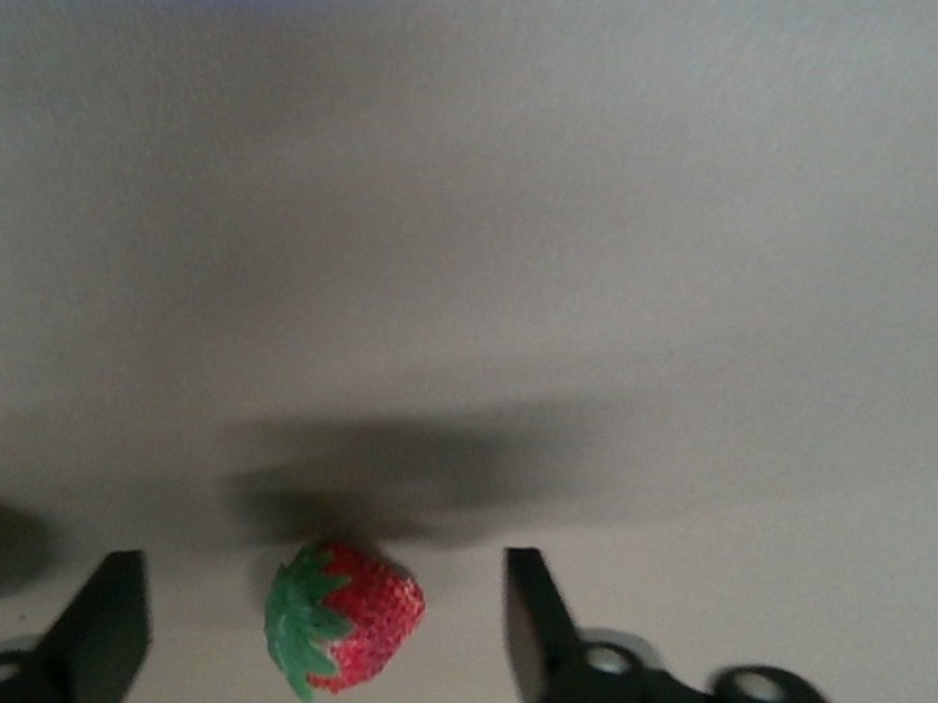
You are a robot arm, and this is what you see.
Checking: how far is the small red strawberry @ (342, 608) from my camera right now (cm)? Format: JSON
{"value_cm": 16}
